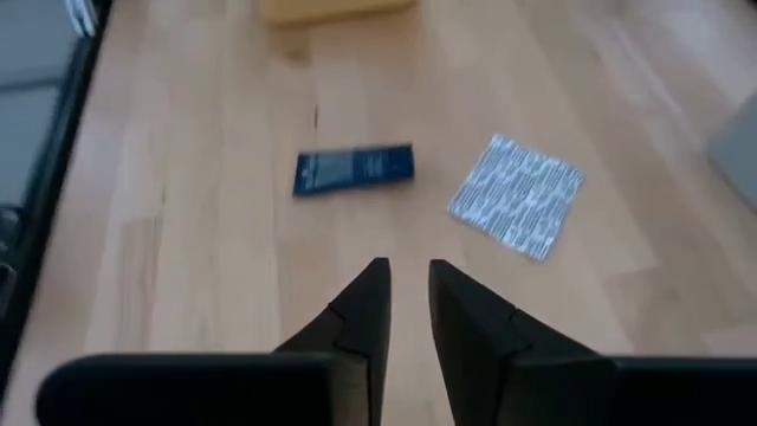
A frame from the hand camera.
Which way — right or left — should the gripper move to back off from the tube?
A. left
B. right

B

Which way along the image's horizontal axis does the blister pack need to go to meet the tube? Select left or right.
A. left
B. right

A

